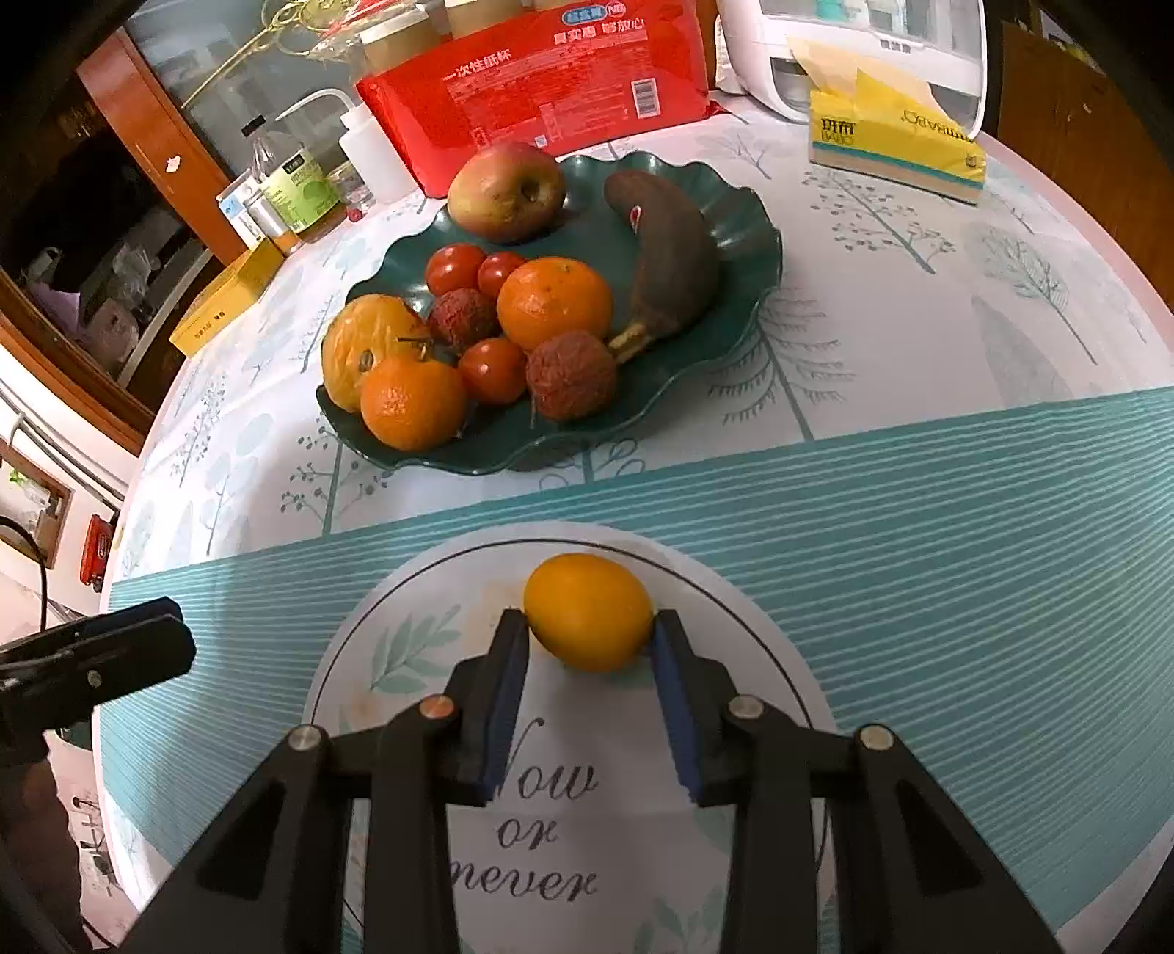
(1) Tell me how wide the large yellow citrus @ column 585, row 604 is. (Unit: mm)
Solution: 36
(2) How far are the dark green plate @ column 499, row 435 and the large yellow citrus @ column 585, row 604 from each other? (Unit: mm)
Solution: 79
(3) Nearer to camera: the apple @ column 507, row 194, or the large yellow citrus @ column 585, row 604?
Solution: large yellow citrus
